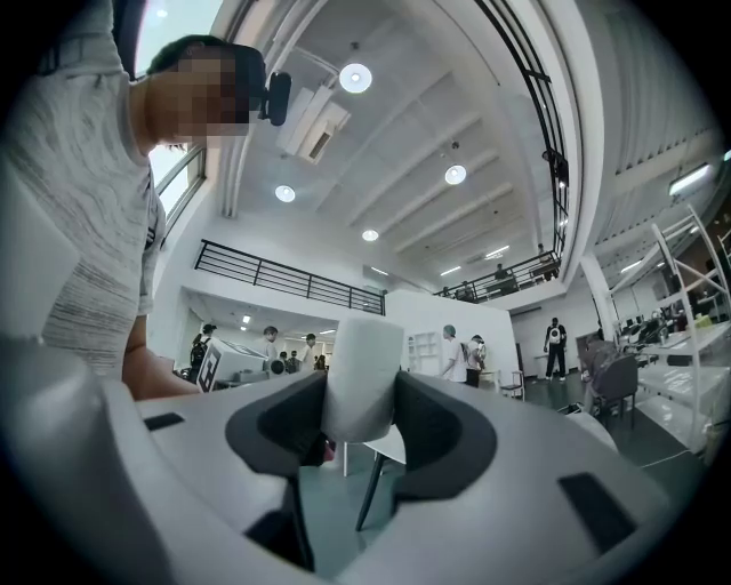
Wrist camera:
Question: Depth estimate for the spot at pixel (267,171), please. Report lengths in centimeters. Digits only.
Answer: 388.3

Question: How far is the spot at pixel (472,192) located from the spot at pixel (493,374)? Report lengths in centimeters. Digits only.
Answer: 563.8

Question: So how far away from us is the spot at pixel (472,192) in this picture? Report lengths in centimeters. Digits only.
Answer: 497.0

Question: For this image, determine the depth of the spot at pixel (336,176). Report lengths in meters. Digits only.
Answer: 4.447

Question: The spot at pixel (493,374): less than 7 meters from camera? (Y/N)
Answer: Y.

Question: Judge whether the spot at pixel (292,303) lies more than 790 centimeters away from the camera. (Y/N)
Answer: N.

